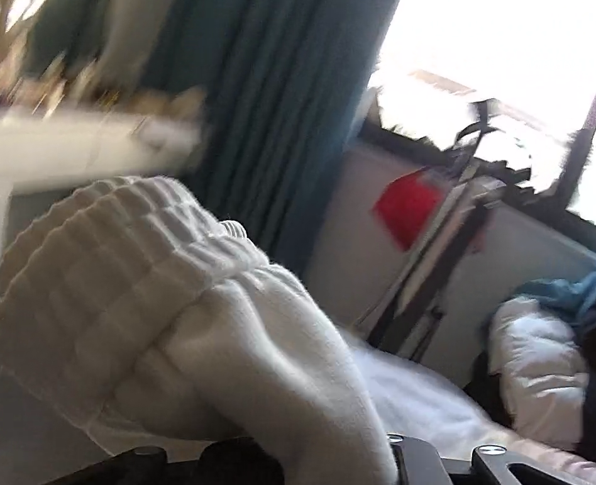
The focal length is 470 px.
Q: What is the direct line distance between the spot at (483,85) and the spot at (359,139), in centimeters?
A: 51.2 centimeters
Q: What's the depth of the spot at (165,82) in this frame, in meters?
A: 1.685 meters
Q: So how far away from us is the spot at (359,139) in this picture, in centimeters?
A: 160.4 centimeters
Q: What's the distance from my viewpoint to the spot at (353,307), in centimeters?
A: 163.2 centimeters
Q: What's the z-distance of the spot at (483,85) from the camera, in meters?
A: 1.563 meters
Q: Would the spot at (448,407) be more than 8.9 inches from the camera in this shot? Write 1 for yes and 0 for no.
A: 1
